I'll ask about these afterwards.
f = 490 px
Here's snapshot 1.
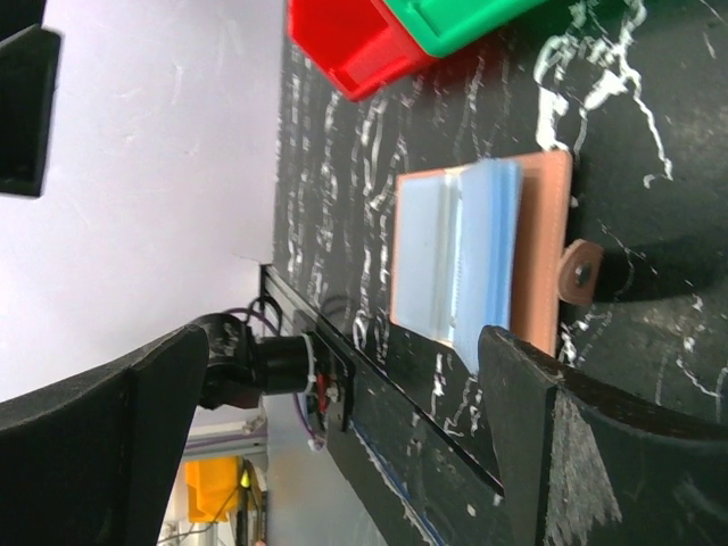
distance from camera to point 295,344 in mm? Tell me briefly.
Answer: Approximately 517 millimetres.
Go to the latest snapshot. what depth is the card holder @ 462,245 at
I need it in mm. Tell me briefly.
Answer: Its depth is about 255 millimetres.
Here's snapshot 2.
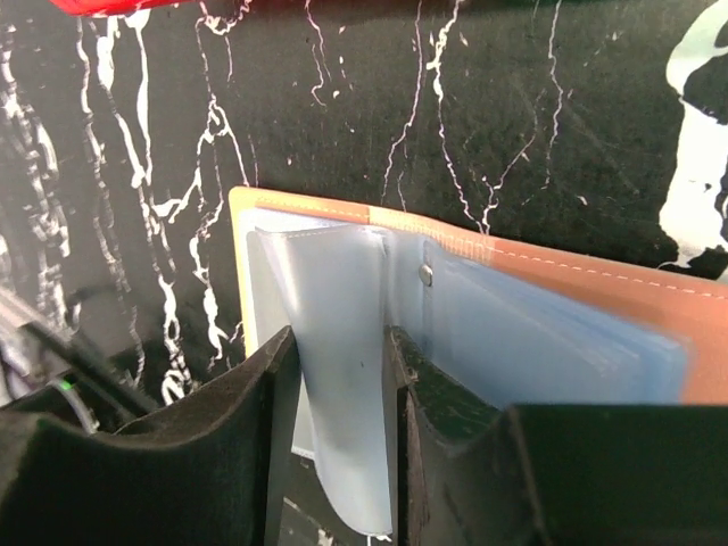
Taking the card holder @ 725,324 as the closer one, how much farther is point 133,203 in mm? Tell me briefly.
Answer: I'd say 136 millimetres.
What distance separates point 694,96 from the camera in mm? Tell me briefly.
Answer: Somewhere near 93 millimetres.
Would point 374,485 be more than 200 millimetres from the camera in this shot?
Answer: no
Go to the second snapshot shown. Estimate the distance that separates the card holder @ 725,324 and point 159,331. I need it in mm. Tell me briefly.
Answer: The distance is about 241 millimetres.
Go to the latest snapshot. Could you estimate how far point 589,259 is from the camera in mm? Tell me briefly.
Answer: Close to 110 millimetres.
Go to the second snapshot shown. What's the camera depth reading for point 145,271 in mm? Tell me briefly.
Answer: Approximately 245 millimetres.
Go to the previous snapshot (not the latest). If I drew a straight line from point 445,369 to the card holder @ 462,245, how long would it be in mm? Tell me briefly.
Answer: The distance is about 85 millimetres.
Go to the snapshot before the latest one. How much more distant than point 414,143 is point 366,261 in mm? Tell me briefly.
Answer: 77 millimetres more distance.
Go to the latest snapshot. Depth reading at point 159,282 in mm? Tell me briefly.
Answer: It's roughly 240 millimetres from the lens.
